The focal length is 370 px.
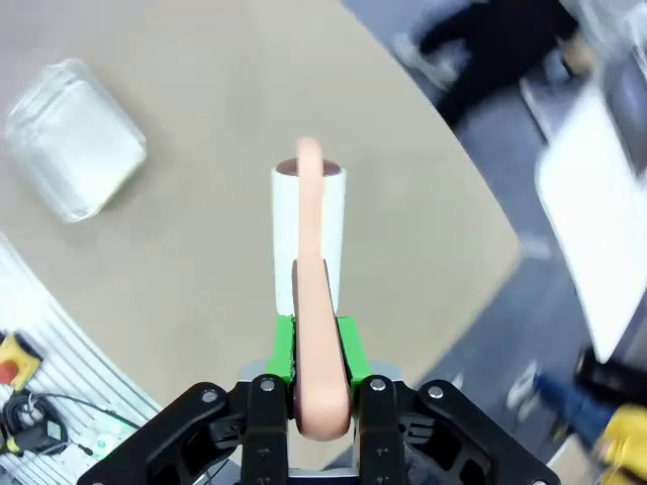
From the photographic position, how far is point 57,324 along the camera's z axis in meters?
0.523

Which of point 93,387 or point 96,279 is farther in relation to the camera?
point 93,387

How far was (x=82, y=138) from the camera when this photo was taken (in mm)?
387

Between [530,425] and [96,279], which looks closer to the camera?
[96,279]

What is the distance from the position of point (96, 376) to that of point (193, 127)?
475 millimetres

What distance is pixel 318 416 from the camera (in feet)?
0.363

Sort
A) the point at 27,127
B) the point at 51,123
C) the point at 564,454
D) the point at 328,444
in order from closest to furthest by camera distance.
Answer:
the point at 27,127, the point at 51,123, the point at 328,444, the point at 564,454

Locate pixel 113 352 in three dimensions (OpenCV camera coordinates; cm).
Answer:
(-28.3, 13.9, 42.4)

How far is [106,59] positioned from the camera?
0.385 meters

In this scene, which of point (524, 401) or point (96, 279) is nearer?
point (96, 279)

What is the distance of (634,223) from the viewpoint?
745mm

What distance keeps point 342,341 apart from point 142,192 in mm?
380

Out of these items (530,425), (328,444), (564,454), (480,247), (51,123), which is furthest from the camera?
(530,425)

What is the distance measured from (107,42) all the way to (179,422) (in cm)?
50.8

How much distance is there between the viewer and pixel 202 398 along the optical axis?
103 mm

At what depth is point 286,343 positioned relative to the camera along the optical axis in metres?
0.140

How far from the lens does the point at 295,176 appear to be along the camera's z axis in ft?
0.672

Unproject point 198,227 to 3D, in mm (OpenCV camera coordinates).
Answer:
(-159, -27, 445)

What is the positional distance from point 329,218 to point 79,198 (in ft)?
1.189

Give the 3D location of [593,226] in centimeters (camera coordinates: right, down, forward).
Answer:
(62.1, -5.1, 68.5)

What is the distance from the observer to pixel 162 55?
1.336 ft

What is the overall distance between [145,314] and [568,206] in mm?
798

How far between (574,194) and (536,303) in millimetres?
1397
